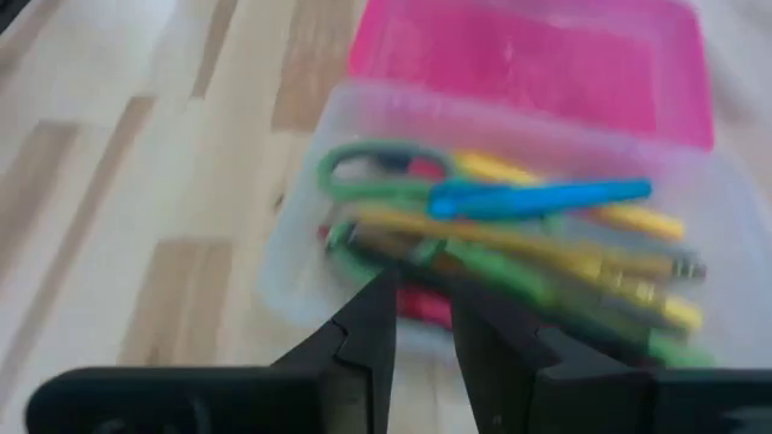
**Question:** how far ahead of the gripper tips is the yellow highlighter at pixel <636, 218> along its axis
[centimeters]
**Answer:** 10.9

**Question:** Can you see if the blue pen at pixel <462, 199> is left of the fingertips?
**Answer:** No.

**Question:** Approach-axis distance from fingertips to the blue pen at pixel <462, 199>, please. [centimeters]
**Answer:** 9.4

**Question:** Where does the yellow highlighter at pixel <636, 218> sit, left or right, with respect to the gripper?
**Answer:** right

